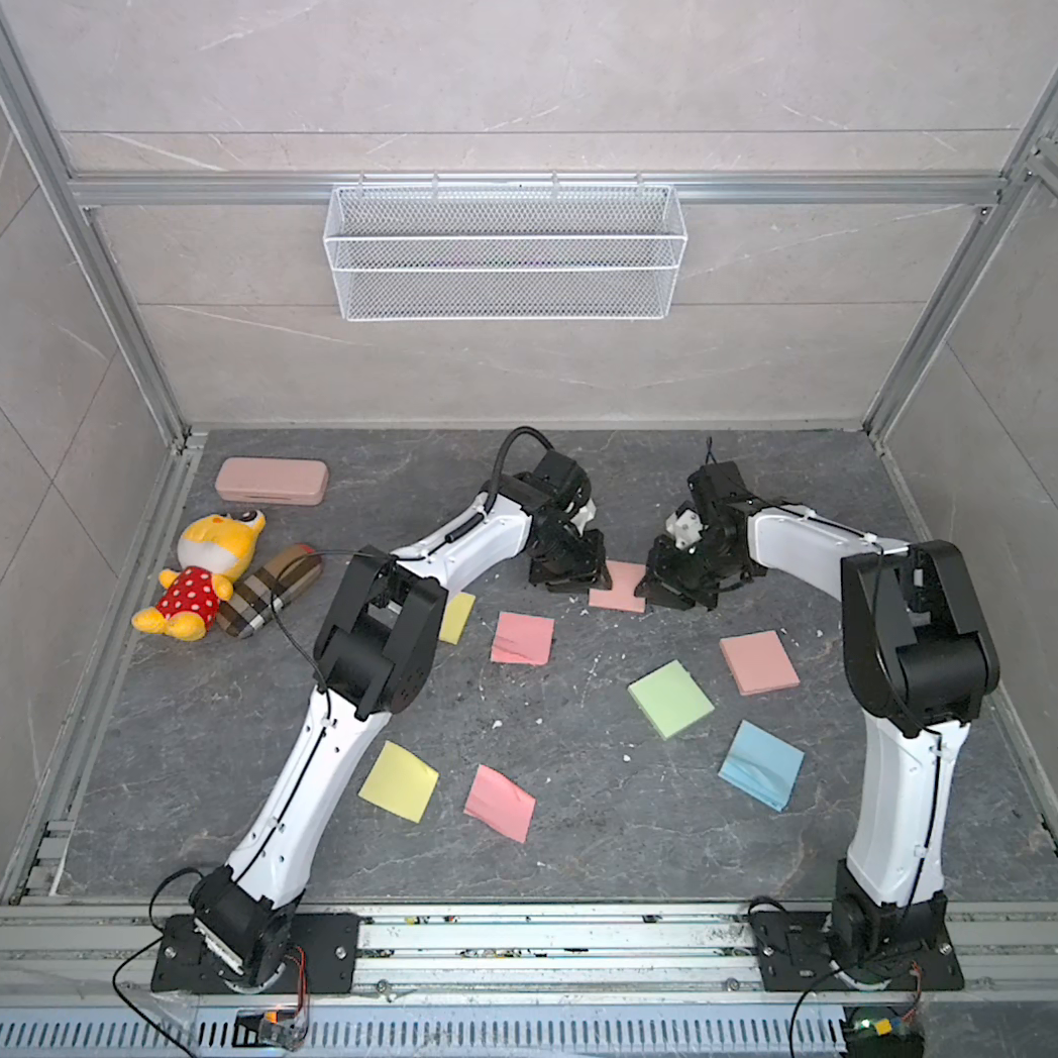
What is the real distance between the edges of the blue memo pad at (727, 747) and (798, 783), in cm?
8.6
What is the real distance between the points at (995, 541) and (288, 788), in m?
0.958
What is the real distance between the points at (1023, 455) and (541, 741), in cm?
73.1
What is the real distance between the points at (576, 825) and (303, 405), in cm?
78.7
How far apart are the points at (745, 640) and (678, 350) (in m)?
0.456
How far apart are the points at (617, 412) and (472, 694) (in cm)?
55.8
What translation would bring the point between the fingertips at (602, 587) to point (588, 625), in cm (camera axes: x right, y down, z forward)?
-2.2, 5.0, -1.9
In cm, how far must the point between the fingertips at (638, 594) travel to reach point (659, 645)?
7.8
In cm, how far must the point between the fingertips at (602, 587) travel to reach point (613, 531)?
10.6
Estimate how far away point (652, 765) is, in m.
0.879
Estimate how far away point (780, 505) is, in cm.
78.3
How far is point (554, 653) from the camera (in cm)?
96.8
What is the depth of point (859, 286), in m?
1.071
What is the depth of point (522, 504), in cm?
79.3
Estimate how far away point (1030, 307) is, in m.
0.944
